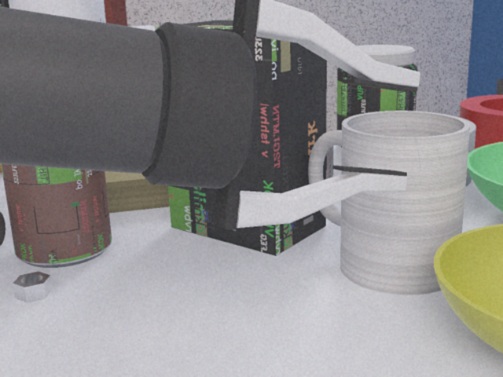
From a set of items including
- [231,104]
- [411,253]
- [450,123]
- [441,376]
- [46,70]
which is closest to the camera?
[46,70]

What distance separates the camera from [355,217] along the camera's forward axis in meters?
0.385

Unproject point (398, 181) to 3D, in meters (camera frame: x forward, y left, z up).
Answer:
(0.326, -0.073, 0.003)

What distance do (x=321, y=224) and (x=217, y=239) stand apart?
0.254 feet

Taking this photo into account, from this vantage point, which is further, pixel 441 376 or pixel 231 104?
pixel 441 376

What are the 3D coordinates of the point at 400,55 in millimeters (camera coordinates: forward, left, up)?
(640, -146, 131)

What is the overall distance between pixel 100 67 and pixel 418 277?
0.741 ft

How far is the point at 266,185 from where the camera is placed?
1.404ft

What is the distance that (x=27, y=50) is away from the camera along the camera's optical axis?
9.18 inches

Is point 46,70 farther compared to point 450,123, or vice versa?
point 450,123

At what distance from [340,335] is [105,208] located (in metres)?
0.191

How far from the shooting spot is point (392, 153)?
0.358 meters

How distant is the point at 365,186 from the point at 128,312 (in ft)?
0.506

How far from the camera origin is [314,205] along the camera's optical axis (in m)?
0.308

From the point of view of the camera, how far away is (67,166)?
26.1 cm

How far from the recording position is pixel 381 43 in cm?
366.4

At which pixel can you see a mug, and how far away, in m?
(400, 221), 0.368 m

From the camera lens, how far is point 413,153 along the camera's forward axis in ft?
1.164
